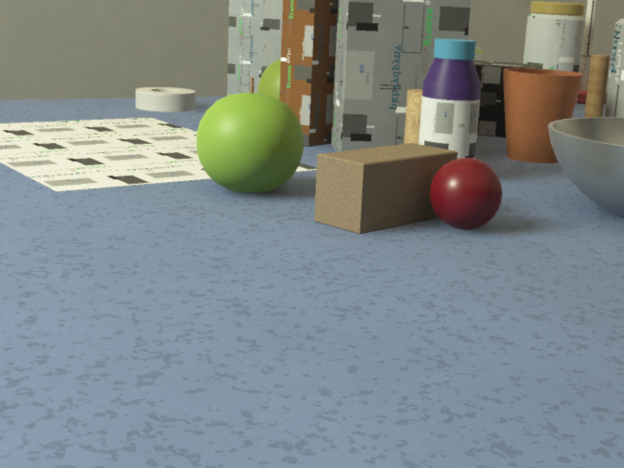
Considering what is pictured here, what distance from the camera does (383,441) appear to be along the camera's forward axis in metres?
0.309

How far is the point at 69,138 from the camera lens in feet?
2.771

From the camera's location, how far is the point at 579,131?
0.702 meters

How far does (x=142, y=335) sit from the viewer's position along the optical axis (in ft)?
1.285

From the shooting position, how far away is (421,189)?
0.596 meters

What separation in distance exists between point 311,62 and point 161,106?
0.253m

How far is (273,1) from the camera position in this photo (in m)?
1.070

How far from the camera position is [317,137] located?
0.868 m

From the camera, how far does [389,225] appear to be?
582 mm

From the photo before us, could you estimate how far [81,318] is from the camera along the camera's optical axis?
0.408 m

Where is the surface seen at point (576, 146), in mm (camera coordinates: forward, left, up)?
(608, -164, 54)

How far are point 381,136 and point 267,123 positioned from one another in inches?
7.99

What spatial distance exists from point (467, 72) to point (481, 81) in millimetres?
264

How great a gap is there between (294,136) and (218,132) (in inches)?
1.95

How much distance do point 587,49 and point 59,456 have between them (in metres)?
1.172

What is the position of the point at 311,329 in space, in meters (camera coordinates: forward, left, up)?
(0.407, 0.000, -0.039)

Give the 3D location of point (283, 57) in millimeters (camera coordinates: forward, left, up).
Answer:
(863, 25, 154)

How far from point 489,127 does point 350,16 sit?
249 mm
